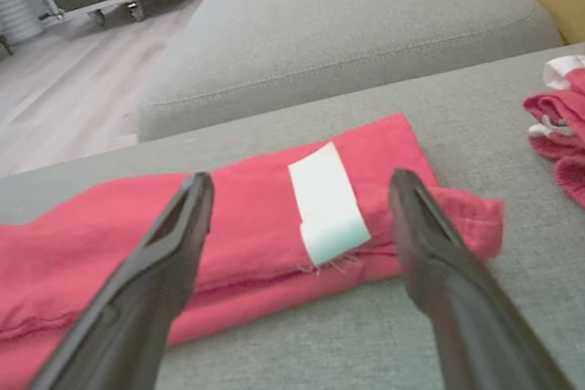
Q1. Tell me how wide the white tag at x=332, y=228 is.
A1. Around 2.5 cm.

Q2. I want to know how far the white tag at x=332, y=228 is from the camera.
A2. Around 17.4 cm.

